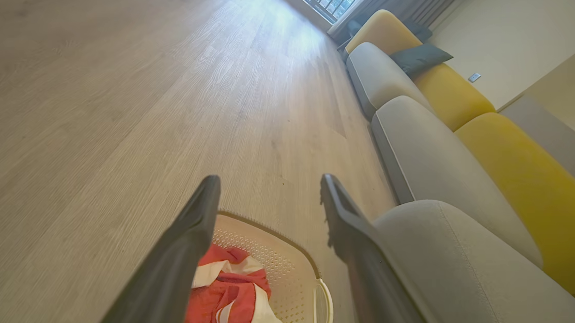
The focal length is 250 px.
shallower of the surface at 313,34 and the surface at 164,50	the surface at 164,50
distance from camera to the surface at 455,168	119.4 centimeters
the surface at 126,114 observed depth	67.1 centimeters
